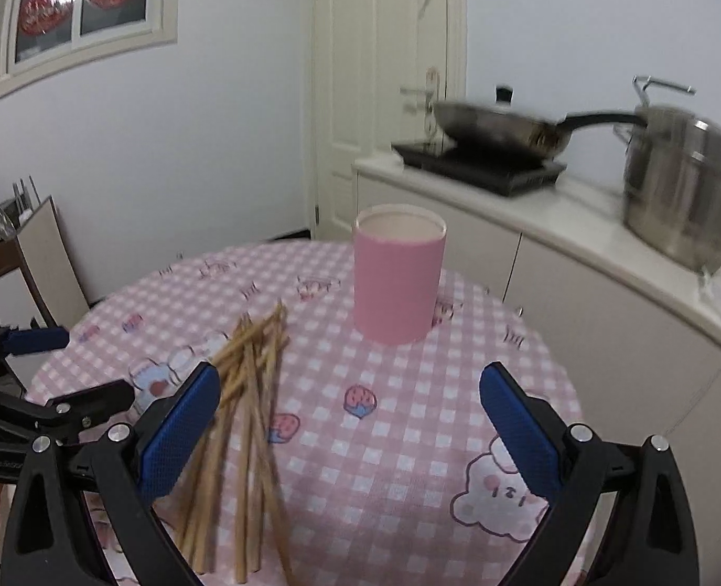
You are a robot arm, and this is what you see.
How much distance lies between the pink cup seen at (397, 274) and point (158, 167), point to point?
About 59.0 in, straight-line.
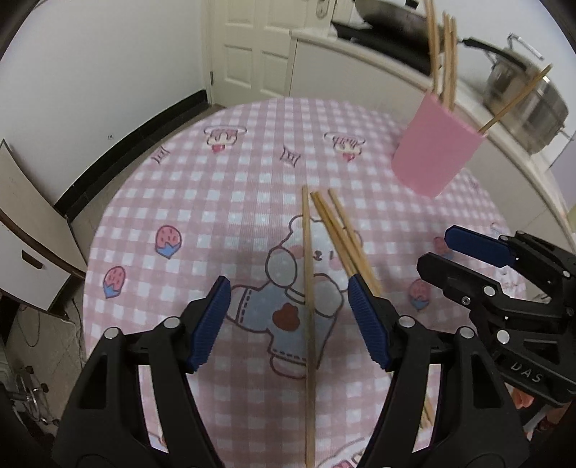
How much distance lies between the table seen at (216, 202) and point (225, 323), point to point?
About 4.3 in, straight-line.
